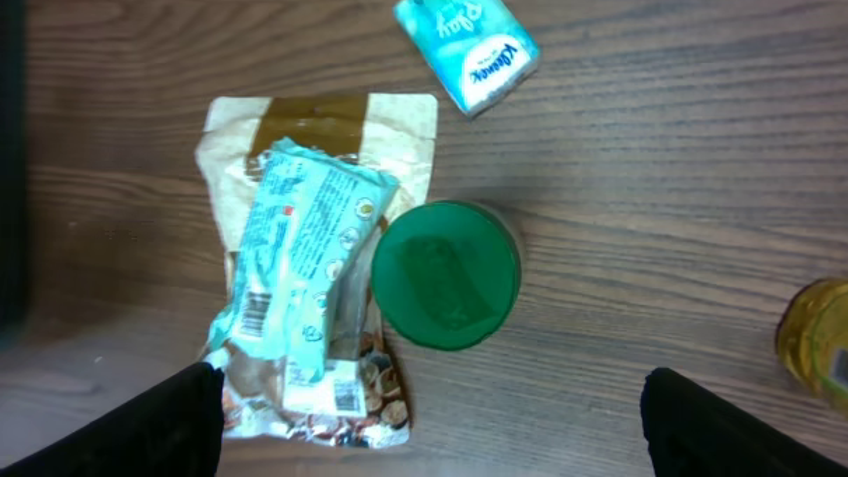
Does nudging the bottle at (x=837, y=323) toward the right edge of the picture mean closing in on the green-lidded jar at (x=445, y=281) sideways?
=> No
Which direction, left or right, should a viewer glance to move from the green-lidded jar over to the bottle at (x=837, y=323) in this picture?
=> Right
